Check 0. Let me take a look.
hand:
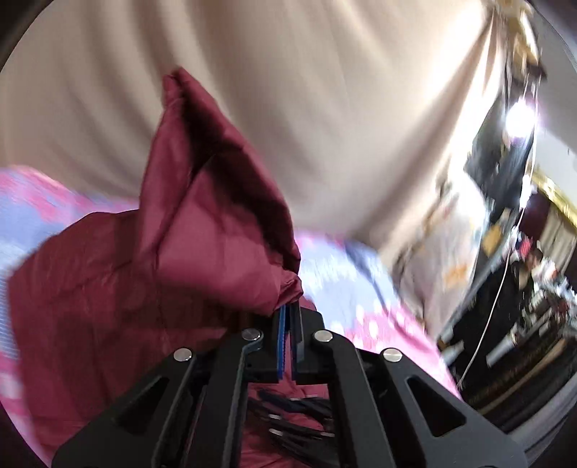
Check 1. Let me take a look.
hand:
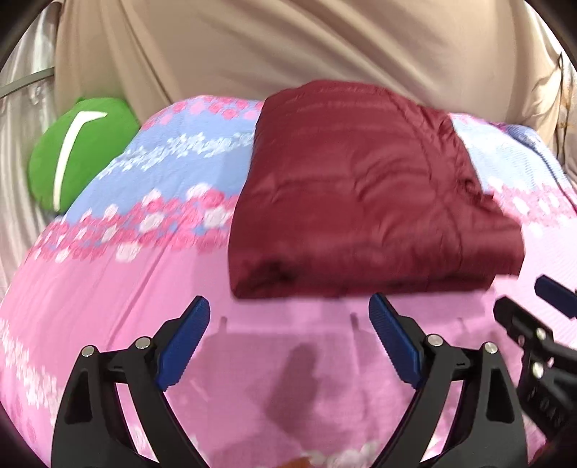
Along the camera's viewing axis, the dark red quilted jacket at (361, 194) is 13.9 cm out.
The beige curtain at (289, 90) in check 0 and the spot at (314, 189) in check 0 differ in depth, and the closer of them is the beige curtain at (289, 90) in check 0.
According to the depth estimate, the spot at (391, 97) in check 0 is 33.7 cm from the camera.
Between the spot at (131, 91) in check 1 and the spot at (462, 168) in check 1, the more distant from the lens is the spot at (131, 91) in check 1.
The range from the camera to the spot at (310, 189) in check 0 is 48.5 cm.
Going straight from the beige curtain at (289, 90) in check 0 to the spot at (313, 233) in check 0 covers 44.0 cm.
